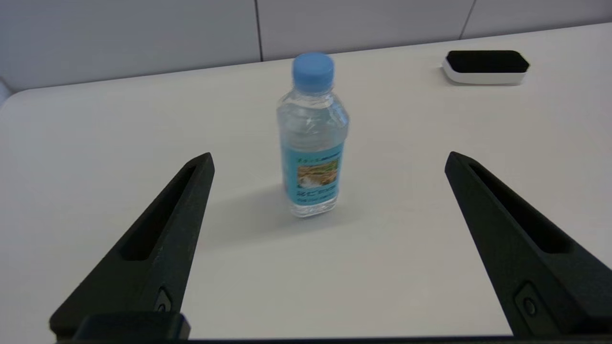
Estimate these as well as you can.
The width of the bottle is 0.058 m.
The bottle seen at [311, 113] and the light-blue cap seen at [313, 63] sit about 0.038 m from each other.
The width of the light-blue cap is 0.031 m.
